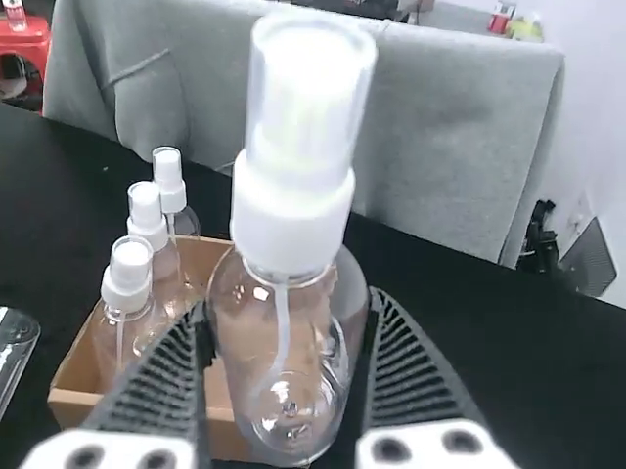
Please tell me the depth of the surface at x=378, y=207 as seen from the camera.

507 millimeters.

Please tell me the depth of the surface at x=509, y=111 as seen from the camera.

437 millimeters.

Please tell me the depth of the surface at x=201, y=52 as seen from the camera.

427 millimeters.

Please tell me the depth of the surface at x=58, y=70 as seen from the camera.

508 millimeters.

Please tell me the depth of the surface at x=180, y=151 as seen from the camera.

527 millimeters.

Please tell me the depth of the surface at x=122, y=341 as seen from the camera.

251 millimeters.

